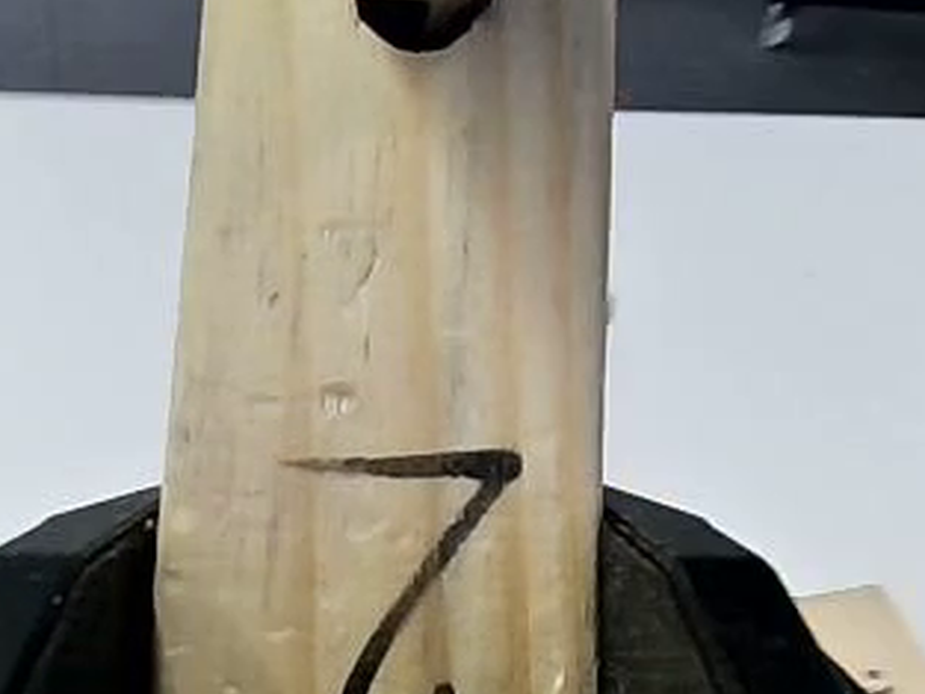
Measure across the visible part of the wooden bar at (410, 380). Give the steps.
Physical span ≈ 4.0 cm
Endpoints: (176, 368), (598, 391)
Span in the image = √((598 − 176)² + (391 − 368)²) = 423 px
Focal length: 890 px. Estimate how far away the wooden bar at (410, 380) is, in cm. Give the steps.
Distance from the camera = focal length × physical span ÷ span in the image = 890 × 4.0 ÷ 423 = 8.4 cm
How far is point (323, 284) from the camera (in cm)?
8.4
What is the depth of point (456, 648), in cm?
8.0
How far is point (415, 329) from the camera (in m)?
0.083
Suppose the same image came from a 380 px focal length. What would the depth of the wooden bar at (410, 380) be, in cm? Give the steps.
Distance from the camera = focal length × physical span ÷ span in the image = 380 × 4.0 ÷ 423 = 3.6 cm
